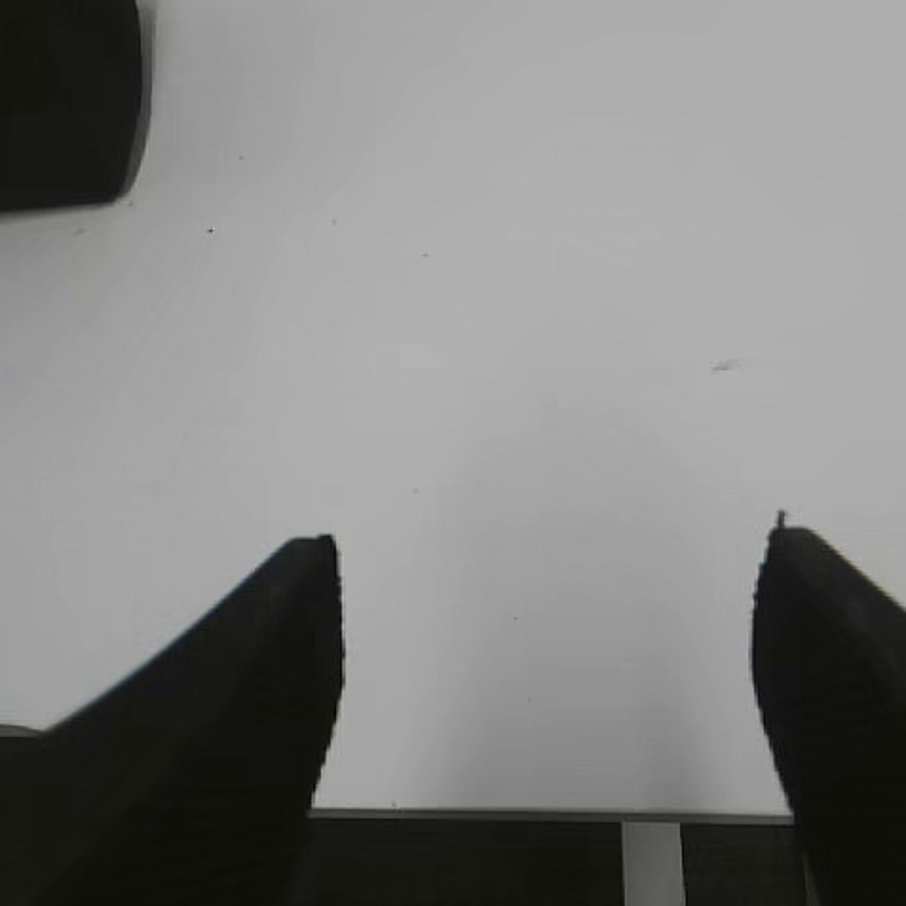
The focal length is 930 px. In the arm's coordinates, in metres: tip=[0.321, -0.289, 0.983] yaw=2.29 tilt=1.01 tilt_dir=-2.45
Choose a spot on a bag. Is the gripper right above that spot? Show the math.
Bag: pixel (46, 90)
Spot straight below the gripper: (509, 853)
Error right in the picture: about -0.186 m
Error up in the picture: about 0.268 m
Picture right, in the arm's axes = (cos(yaw), sin(yaw)) = (cos(2.29), sin(2.29)) = (-0.659, 0.752)
Picture up, in the arm's axes = (-sin(yaw), cos(yaw)) = (-0.752, -0.659)
Move = error right * picture right + error up * picture up = -0.186 * (-0.659, 0.752) + 0.268 * (-0.752, -0.659) = (-0.079, -0.316) m
New position = tip + move = (0.321, -0.289) + (-0.079, -0.316) = (0.242, -0.605) m
Length of the move = sqrt((-0.079)^2 + (-0.316)^2) = 0.326 m
Lined up (within 0.02 m)? 0.326 >= 0.02, so no
